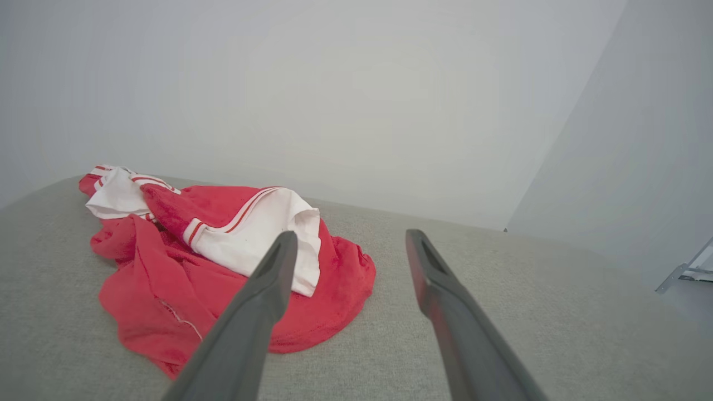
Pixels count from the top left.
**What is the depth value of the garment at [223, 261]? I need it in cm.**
Depth: 25.6 cm.

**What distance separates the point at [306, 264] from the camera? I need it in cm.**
Maybe 27.3 cm.

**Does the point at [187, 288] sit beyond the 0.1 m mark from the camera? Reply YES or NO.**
YES

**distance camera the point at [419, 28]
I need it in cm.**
About 54.0 cm.

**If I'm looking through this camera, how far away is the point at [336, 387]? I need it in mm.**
It's about 208 mm away.

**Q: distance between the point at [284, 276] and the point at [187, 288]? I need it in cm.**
It's about 13.7 cm.

